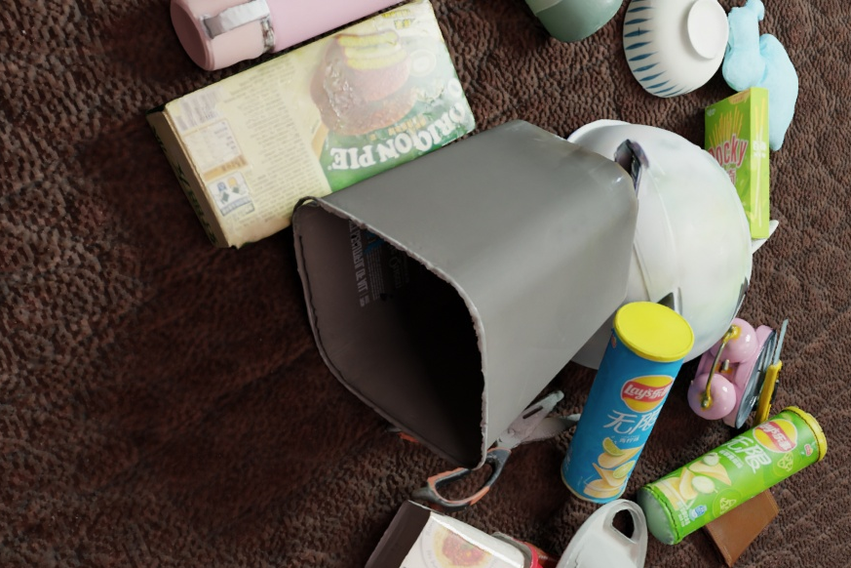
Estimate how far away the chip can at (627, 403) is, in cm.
84.4
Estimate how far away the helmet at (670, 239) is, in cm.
87.7
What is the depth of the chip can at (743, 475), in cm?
100.4
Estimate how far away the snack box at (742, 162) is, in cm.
95.5
